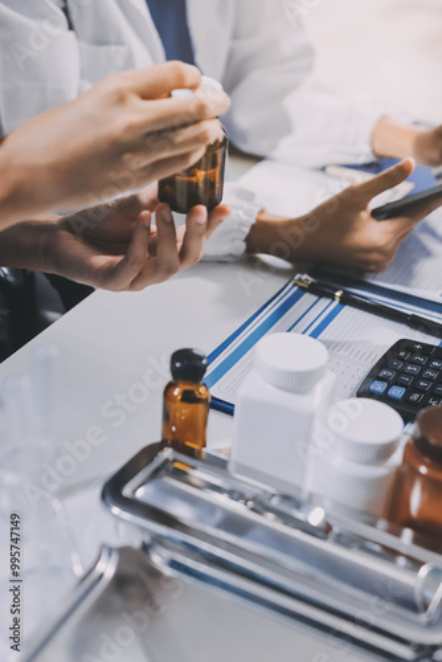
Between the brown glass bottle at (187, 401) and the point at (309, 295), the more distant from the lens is the point at (309, 295).
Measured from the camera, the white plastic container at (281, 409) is 0.680 meters away.
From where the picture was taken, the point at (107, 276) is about 0.882 meters away.
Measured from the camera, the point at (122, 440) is 0.788 meters away.
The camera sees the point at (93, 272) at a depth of 0.899 meters.
